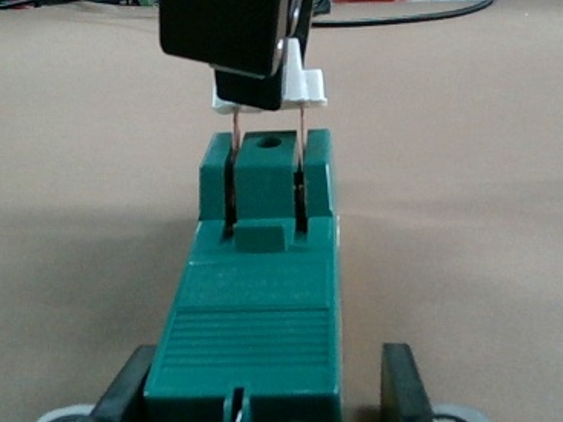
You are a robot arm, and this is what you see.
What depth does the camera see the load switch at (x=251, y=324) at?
About 14.7 cm from the camera.

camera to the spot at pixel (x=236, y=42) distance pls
Looks like 14.4 cm.

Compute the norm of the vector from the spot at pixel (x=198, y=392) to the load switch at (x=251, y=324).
Looks like 2.2 cm.

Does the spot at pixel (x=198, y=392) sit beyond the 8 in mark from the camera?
nope

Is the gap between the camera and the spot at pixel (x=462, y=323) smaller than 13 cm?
nope

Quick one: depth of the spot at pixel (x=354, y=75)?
I'd estimate 39.4 cm.

